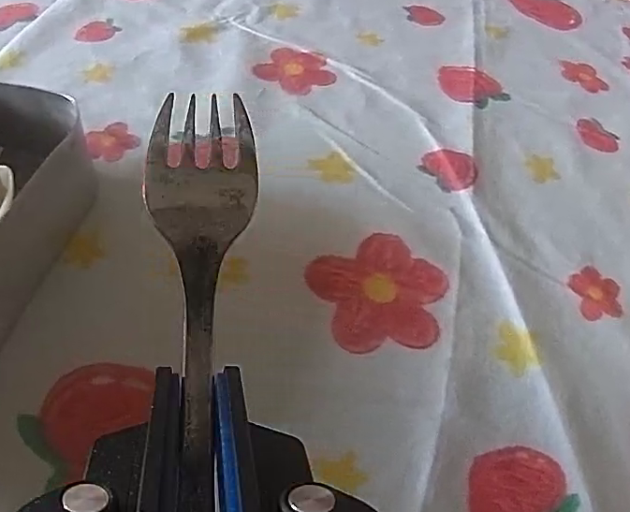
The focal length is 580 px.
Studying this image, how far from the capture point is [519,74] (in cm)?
40.6

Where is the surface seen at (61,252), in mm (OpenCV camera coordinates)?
(-126, -2, 269)

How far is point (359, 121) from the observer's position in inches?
13.77

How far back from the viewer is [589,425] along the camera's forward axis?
0.238 metres

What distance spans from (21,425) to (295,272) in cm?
14.3

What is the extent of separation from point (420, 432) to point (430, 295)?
2.76 inches

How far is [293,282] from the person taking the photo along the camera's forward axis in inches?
10.69

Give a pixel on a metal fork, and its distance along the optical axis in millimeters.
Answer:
(199, 195), 131 millimeters

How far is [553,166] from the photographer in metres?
0.343

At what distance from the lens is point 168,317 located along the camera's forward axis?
254 mm

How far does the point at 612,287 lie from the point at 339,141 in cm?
17.9

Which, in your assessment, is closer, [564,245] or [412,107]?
[564,245]

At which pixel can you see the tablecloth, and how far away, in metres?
[526,195], 0.325 metres

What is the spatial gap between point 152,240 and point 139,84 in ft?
0.449

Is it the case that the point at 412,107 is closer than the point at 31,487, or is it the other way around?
the point at 31,487

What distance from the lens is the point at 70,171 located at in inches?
10.05

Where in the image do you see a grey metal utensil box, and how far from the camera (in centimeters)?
[32,212], 23.2 centimeters

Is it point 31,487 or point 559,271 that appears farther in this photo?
point 559,271

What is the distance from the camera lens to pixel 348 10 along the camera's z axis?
43.9cm

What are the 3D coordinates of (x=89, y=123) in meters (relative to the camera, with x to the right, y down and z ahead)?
(-0.138, -0.083, 0.332)
